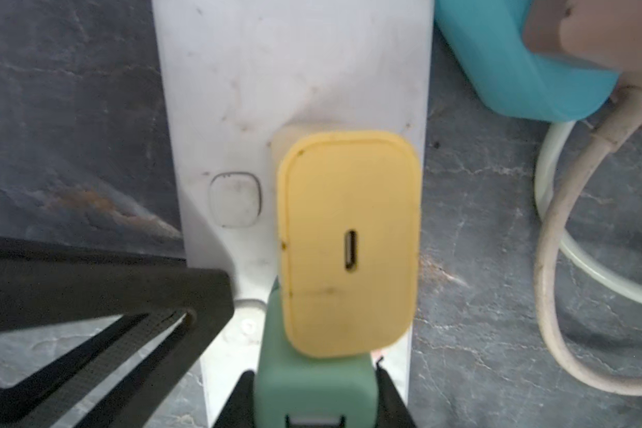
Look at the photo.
The width across the yellow plug at (346, 259) works out to 2.8 centimeters.
The longest measurement of the yellow plug at (346, 259) is around 4.3 centimeters.
Between the green plug at (312, 409) and the white power strip at (294, 70), the one that lies farther from the camera is the white power strip.
